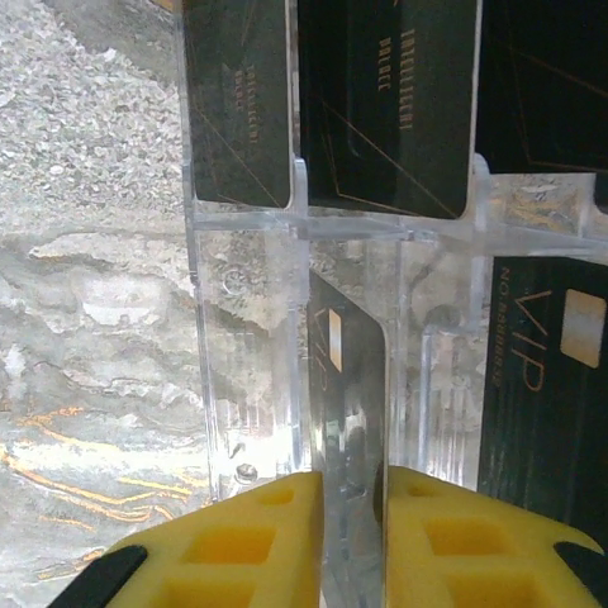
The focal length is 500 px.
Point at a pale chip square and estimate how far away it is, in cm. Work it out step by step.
Pixel: (585, 310)
Edge pixels: (579, 361), (587, 294)
Apparent span = √((587 - 579)² + (361 - 294)²) = 67 px
True span ≈ 1.1 cm
Depth = focal length × true span / apparent span = 500 × 1.1 / 67 = 8.2 cm
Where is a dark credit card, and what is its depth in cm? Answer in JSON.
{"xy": [233, 38], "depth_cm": 10.2}
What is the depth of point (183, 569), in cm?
5.9
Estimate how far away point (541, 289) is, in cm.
8.7
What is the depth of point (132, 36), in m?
0.124
